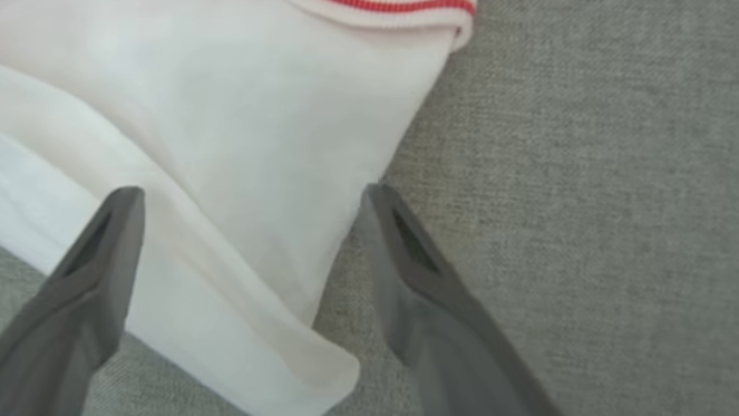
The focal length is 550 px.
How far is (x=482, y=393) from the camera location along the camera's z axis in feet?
0.239

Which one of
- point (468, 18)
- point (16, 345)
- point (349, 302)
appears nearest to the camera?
point (16, 345)

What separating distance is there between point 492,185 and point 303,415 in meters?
0.061

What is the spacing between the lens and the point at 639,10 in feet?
0.389

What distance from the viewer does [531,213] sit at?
11.9 cm

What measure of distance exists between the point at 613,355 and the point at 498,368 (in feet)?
0.195

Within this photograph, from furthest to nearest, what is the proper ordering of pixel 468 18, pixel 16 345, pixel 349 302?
pixel 349 302
pixel 468 18
pixel 16 345

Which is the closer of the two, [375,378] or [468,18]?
[468,18]

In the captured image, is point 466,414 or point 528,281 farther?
point 528,281

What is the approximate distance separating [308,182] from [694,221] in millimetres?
77

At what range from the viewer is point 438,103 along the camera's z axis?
0.117 m

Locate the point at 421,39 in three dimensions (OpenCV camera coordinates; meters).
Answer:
(0.010, -0.031, 0.100)

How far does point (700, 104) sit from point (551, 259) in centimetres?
4.3

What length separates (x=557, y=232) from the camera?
11.9cm

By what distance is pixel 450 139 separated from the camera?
0.385 ft

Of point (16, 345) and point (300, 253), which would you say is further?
point (300, 253)

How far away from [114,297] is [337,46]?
5.8cm

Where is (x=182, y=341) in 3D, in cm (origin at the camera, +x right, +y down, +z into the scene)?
(-3.8, 2.8, 11.1)

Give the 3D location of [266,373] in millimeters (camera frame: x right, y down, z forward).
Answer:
(-21, 33, 113)

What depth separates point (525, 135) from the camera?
0.118 meters

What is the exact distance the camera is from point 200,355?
0.367 ft

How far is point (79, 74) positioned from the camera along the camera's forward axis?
102 mm

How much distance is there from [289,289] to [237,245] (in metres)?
0.014
